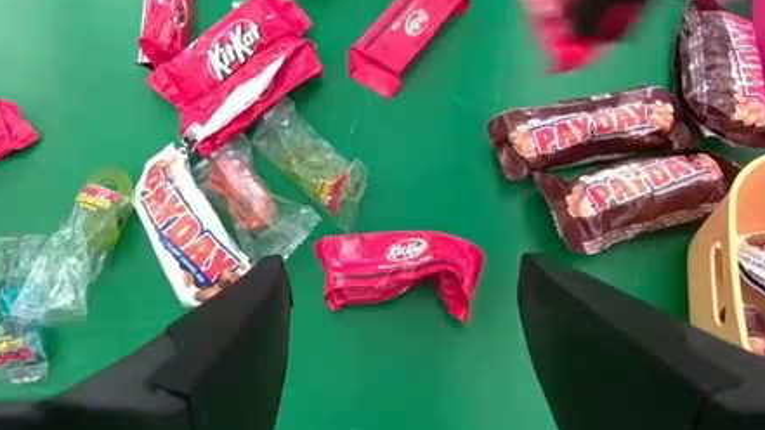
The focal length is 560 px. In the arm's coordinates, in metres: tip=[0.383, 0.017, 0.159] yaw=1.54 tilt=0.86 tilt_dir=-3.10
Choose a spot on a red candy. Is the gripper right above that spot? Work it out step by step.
Red candy: pixel (399, 266)
Where the gripper would land: (399, 406)
Gap right in the picture ~ 0.002 m
Gap up in the picture ~ 0.057 m
Picture right, in the arm's axes = (cos(yaw), sin(yaw)) = (cos(1.54), sin(1.54)) = (0.031, 1.000)
Picture up, in the arm's axes = (-sin(yaw), cos(yaw)) = (-1.000, 0.031)
Move = gap right * picture right + gap up * picture up = 0.002 * (0.031, 1.000) + 0.057 * (-1.000, 0.031) = (-0.057, 0.004) m
Goal = tip + move = (0.383, 0.017) + (-0.057, 0.004) = (0.326, 0.021) m
Distance to move = sqrt((-0.057)**2 + 0.004**2) = 0.057 m
Lined up (within 0.02 m)? 0.057 >= 0.02, so no
